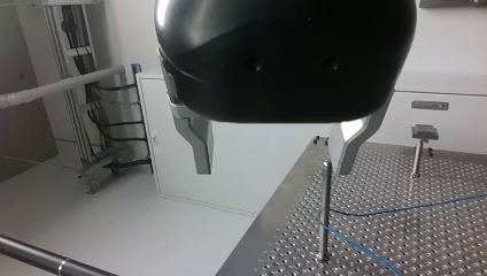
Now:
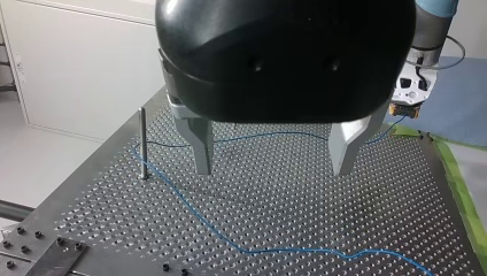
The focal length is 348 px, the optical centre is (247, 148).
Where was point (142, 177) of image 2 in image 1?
[321, 259]
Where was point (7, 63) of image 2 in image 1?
[144, 139]
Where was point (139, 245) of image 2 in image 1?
out of view
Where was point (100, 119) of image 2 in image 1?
[227, 186]
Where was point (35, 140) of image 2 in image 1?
[165, 211]
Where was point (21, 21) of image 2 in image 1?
[158, 97]
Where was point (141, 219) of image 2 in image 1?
out of view
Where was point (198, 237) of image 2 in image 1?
out of view
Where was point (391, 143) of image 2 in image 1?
out of view
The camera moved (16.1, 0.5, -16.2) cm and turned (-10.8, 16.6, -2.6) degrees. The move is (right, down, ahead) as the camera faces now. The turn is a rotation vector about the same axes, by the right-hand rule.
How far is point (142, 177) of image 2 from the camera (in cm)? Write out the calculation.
In image 1: (321, 259)
Lens distortion: small
Corrected for the turn = (321, 259) rotated by (10.8, -16.6, 2.6) degrees = (215, 189)
Parallax in x = 215 − 142 = 73 px
Pixels from centre = 215 − 247 = -32 px
Depth = (focal length × move right − pixels from centre × move ahead) / parallax = (348 × 16.1 − (-32) × (-16.2)) / 73 = (5602.8 − 518.4) / 73 = 5084.4 / 73 = 69.6 cm
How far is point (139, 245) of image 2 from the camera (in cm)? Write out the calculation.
In image 1: out of view, so can't triangulate
Depth by eye ≈ 56.7 cm
